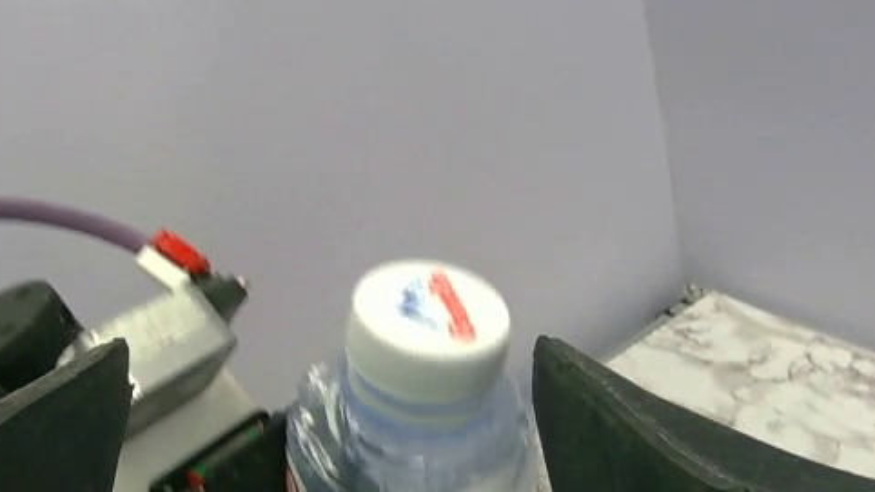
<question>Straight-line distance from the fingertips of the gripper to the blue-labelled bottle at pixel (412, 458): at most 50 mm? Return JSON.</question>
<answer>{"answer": true}</answer>
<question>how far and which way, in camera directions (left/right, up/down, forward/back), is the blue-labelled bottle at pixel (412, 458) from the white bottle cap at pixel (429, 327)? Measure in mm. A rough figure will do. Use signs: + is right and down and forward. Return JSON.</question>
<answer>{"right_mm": -2, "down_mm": 27, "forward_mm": 12}</answer>
